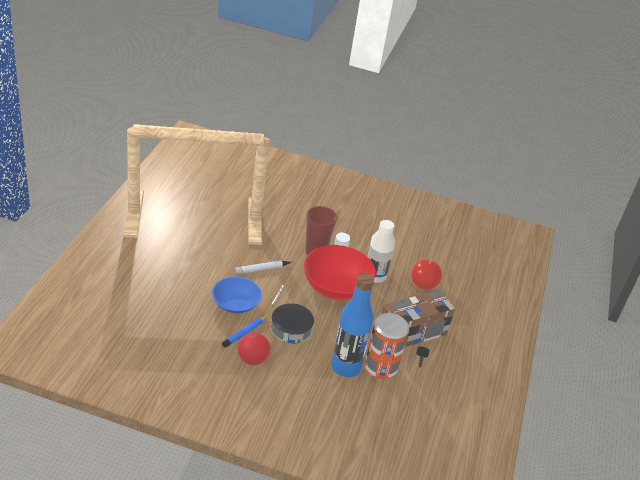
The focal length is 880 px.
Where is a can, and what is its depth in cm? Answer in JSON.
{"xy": [292, 323], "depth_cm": 173.3}
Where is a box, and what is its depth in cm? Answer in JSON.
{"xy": [423, 316], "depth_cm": 173.5}
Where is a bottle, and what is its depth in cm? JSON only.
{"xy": [382, 249], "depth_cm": 185.1}
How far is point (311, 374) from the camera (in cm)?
168.4
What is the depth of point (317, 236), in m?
1.894
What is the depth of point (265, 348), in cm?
165.5
